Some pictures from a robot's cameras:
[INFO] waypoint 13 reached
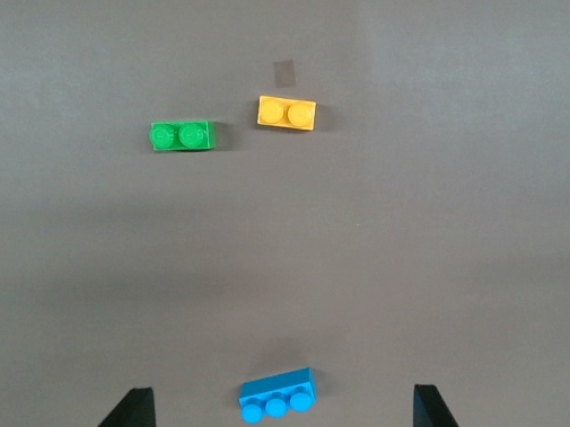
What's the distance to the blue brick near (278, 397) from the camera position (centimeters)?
It's about 54.8 centimetres away.
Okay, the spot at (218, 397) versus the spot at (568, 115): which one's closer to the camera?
the spot at (568, 115)
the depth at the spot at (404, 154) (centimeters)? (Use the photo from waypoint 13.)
Roughly 52.8 centimetres.
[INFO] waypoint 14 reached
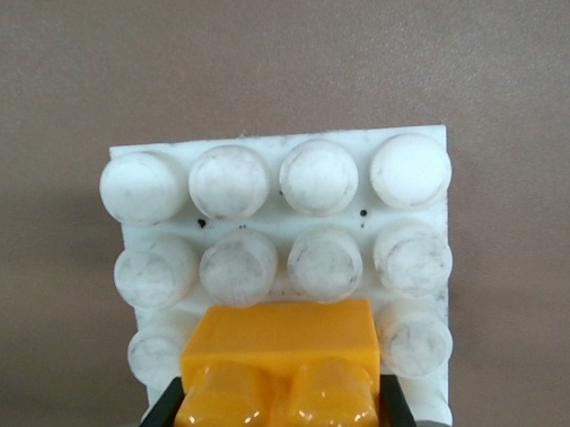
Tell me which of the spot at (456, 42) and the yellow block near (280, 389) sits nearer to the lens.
The yellow block near (280, 389) is nearer.
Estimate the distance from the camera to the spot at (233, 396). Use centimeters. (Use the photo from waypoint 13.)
Close to 59.4 centimetres.
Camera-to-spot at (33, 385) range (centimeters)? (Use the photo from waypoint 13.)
Approximately 60.3 centimetres.
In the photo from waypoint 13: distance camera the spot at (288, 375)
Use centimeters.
About 57.5 centimetres from the camera.
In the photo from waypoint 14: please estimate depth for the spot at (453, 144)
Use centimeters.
The camera is 16.4 centimetres from the spot at (453, 144).
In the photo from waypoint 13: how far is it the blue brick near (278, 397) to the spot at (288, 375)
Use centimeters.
About 3.4 centimetres, straight-line.
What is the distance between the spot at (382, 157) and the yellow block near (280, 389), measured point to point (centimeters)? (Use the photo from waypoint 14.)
My estimate is 8.0 centimetres.
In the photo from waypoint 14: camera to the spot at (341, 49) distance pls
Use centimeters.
Roughly 16.2 centimetres from the viewpoint.
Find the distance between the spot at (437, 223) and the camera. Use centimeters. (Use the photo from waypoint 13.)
Close to 54.0 centimetres.
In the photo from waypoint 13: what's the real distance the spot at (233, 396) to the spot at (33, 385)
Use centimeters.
roughly 27.0 centimetres
